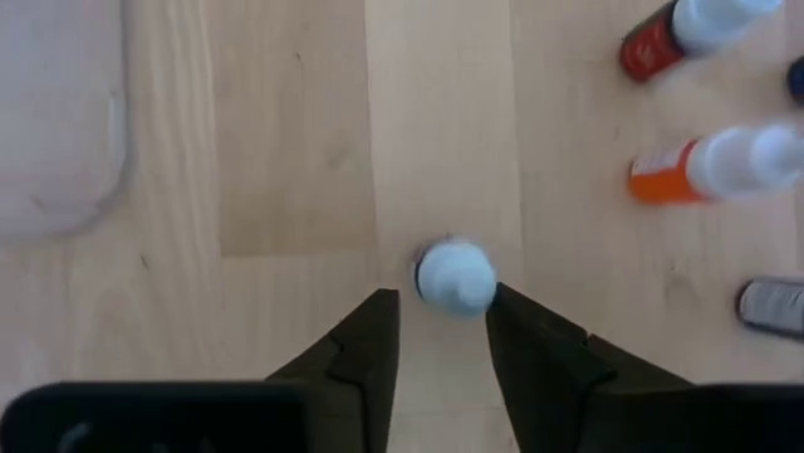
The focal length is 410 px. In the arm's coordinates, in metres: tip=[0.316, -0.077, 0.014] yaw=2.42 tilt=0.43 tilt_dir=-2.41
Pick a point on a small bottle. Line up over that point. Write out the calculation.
Small bottle: pixel (744, 162)
Where the gripper would land: (442, 298)
Offset right in the picture: about 0.067 m
Offset up in the picture: about 0.033 m
Picture right, in the arm's axes = (cos(yaw), sin(yaw)) = (cos(2.42), sin(2.42)) = (-0.751, 0.661)
Picture up, in the arm's axes = (-sin(yaw), cos(yaw)) = (-0.661, -0.751)
Move = offset right * picture right + offset up * picture up = 0.067 * (-0.751, 0.661) + 0.033 * (-0.661, -0.751) = (-0.072, 0.020) m
Target = tip + move = (0.316, -0.077) + (-0.072, 0.020) = (0.244, -0.057) m
Distance to move = sqrt((-0.072)^2 + 0.020^2) = 0.075 m
Lined up already (within 0.02 m)? 0.075 >= 0.02, so no
